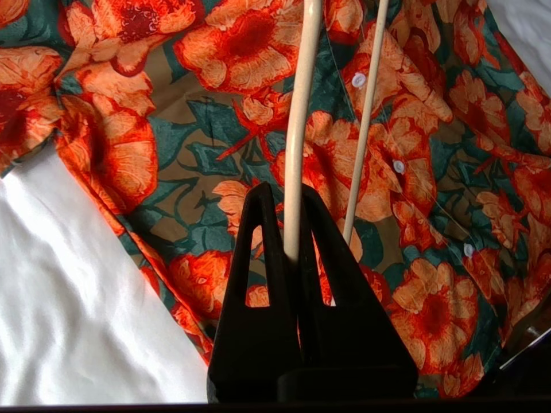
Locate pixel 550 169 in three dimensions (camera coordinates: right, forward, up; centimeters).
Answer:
(31.6, 45.2, 4.3)

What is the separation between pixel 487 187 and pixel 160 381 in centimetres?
38.0

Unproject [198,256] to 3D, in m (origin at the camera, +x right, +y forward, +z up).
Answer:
(-0.066, 0.311, -0.042)

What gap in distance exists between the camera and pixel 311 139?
0.365 meters

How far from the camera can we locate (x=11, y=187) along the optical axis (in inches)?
11.11

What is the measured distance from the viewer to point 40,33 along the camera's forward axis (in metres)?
0.315

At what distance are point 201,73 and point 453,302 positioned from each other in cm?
32.8

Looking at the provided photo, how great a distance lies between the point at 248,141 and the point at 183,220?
0.096 metres

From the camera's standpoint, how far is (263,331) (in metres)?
0.076

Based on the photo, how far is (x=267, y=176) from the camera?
0.344 meters

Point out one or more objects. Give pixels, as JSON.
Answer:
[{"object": "hanger wire", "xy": [297, 115]}]

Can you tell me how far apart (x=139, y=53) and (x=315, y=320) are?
33.2 cm

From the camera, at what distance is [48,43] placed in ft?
1.035

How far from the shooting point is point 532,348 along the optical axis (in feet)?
1.220

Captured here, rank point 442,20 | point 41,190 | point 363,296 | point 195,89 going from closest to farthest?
point 363,296 < point 41,190 < point 195,89 < point 442,20

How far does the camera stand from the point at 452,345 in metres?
0.370

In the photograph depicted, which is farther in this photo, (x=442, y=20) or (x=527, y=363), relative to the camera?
(x=442, y=20)
